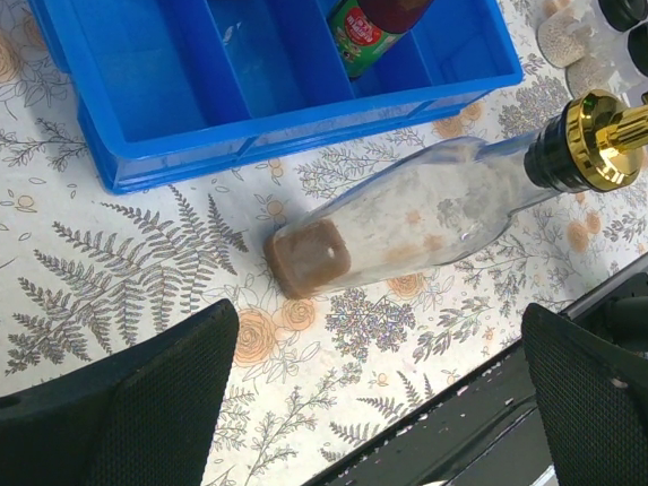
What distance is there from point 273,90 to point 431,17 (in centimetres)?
19.6

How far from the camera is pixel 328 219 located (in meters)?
0.276

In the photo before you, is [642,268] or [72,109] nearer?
[72,109]

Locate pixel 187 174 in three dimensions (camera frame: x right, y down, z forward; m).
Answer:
(-0.093, -0.047, 0.352)

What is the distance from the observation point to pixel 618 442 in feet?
0.271

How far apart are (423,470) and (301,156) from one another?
27.8 centimetres

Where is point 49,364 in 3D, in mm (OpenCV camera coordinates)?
(-158, 71, 302)

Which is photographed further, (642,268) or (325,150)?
(642,268)

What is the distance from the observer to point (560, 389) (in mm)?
111

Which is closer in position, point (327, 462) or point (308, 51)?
point (327, 462)

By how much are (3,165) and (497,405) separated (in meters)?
0.422

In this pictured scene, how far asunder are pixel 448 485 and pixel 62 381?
38.9cm

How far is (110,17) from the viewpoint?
1.158 feet

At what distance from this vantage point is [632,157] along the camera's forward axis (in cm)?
15.2

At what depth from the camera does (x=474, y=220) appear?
203 mm

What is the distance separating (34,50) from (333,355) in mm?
286

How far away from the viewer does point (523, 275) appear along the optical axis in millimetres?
489

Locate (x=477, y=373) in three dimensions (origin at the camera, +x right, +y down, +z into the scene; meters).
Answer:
(0.145, 0.123, 0.442)

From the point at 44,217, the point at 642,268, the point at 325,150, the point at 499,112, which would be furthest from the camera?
the point at 642,268

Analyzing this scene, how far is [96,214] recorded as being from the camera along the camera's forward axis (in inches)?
12.96

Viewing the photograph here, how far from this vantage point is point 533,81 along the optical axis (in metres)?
0.559

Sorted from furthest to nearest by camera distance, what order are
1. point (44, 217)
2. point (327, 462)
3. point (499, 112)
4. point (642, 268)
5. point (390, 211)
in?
point (642, 268) → point (499, 112) → point (327, 462) → point (44, 217) → point (390, 211)

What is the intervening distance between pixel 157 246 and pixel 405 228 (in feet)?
0.618
